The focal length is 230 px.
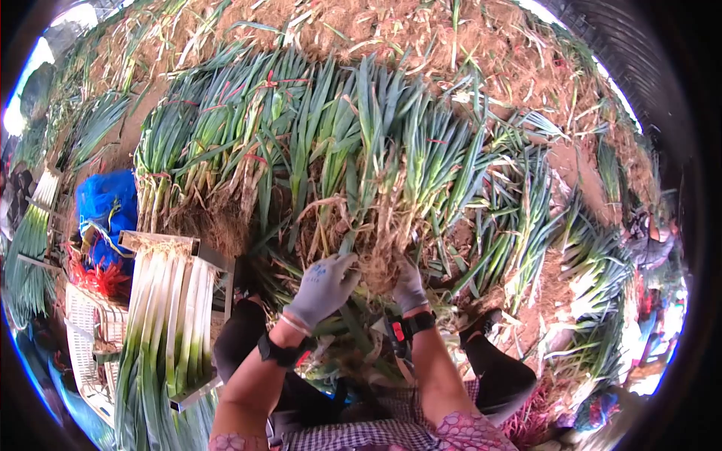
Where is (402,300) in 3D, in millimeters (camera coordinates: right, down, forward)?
(116, 173, 442)

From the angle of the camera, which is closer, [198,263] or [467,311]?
[198,263]

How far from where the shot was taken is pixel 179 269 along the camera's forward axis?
17.23 inches

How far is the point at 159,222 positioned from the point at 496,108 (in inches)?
71.14

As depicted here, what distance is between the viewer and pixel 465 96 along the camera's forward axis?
3.486 ft

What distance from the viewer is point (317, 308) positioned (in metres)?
0.305

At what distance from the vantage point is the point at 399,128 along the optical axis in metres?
0.791

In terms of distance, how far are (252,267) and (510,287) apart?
38.66 inches

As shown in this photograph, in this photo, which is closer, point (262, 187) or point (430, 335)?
point (430, 335)

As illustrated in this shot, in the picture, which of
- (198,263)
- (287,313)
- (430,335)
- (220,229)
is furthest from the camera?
(220,229)

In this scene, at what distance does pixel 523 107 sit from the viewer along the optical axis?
3.558ft

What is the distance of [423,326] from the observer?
380mm

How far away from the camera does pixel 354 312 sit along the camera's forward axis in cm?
58.3

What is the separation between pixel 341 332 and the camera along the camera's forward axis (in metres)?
0.551

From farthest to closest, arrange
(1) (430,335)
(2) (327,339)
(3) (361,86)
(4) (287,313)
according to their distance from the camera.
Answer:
(3) (361,86) → (2) (327,339) → (1) (430,335) → (4) (287,313)

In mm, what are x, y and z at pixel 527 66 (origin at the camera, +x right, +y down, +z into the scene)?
(1159, -962, 879)

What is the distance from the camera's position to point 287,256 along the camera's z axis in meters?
0.736

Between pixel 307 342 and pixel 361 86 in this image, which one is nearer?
pixel 307 342

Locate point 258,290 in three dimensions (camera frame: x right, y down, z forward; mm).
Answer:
(-276, 234, 666)

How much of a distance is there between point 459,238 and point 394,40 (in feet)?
3.452

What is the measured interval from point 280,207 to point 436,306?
61.3 cm

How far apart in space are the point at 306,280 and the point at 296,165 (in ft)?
1.735

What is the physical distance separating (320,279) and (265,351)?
0.437 ft
